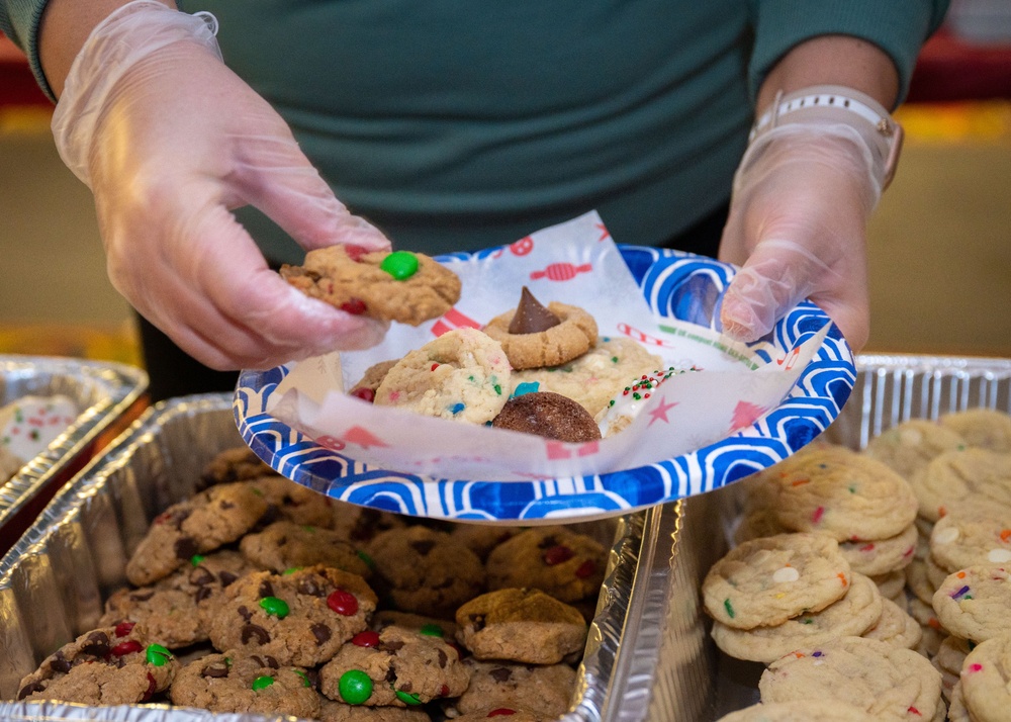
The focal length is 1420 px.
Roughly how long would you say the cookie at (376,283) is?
0.070 m
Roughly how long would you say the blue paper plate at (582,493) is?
0.220 m
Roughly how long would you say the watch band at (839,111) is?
0.067 m
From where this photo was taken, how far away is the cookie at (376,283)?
0.550 m
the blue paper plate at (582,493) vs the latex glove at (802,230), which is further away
The latex glove
